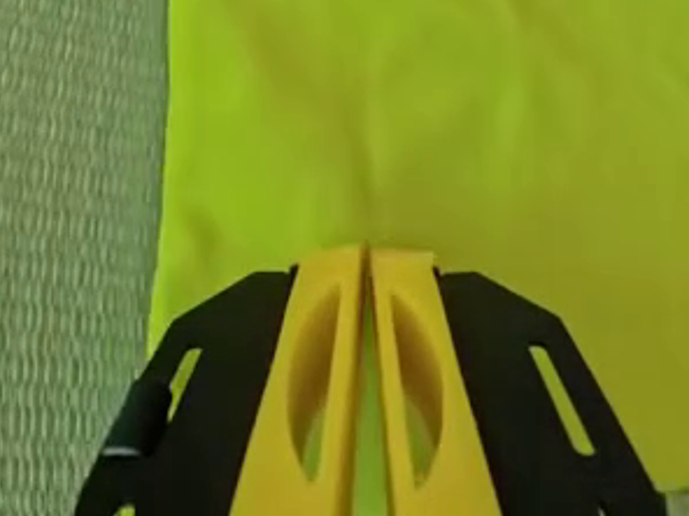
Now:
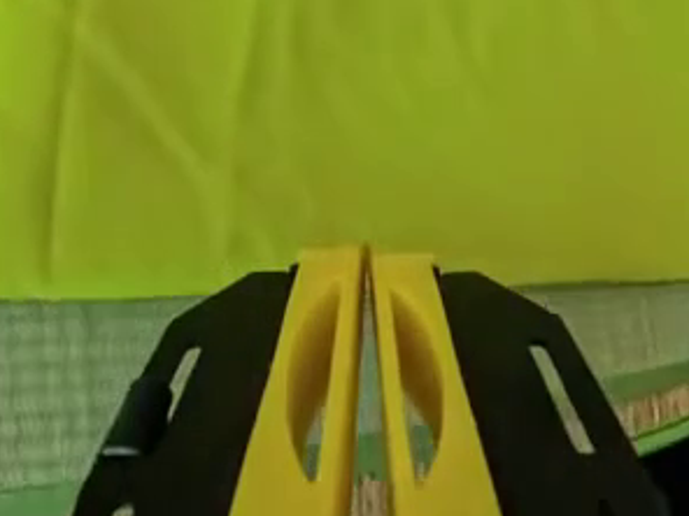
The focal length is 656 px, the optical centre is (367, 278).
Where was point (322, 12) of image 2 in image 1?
[549, 238]
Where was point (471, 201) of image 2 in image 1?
[654, 413]
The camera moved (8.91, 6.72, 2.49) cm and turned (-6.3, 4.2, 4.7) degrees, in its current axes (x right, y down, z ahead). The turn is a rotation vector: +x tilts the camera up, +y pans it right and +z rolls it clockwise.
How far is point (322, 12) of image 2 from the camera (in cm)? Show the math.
In image 1: (549, 238)
Lens distortion: too large to triangulate
Estimated depth ~ 30.9 cm
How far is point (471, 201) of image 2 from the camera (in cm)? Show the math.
In image 1: (654, 413)
Lens distortion: too large to triangulate
Estimated depth ~ 34.9 cm
